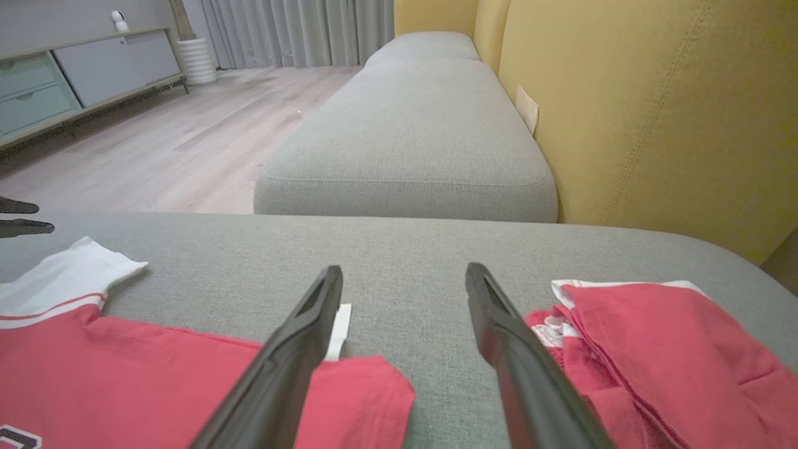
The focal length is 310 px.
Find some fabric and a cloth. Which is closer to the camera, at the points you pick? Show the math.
Fabric: at (444, 161), depth ≈ 53.2 cm
Cloth: at (682, 384), depth ≈ 13.2 cm
Depths: 13.2 < 53.2
Closer to the camera: cloth
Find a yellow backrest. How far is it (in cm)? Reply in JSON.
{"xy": [658, 77], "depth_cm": 34.4}
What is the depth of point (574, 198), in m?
0.510
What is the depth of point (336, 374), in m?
0.191
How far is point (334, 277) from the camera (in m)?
0.101
